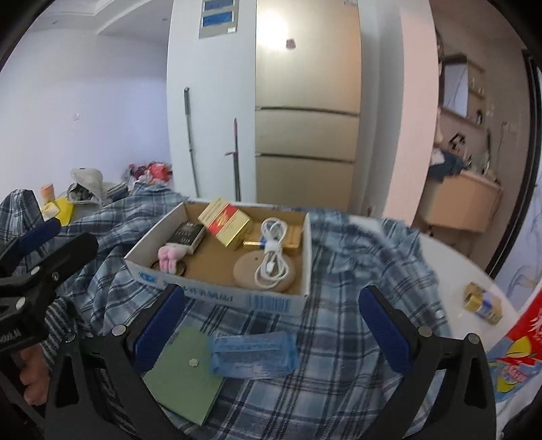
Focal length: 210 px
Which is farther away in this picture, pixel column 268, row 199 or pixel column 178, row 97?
Pixel column 178, row 97.

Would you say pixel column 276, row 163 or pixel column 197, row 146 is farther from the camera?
Pixel column 197, row 146.

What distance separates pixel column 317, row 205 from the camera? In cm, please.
114 cm.

